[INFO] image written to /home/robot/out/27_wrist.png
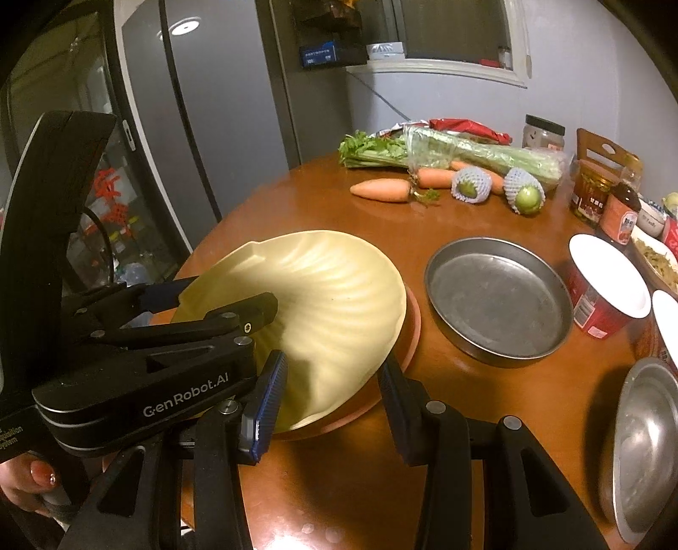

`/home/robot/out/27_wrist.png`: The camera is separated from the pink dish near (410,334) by 17.1 cm.
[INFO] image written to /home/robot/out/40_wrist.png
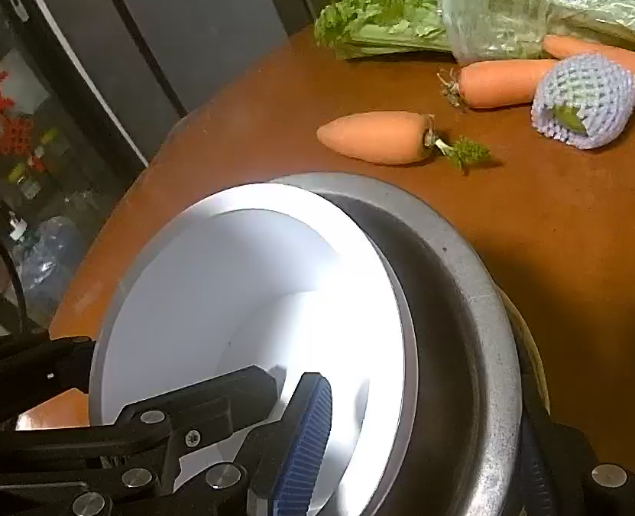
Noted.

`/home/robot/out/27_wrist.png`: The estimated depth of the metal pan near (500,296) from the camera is 19.6 cm.
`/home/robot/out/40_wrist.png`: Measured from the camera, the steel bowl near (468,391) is 10.2 cm away.
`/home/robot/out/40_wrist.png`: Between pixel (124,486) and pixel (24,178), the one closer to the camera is pixel (124,486).
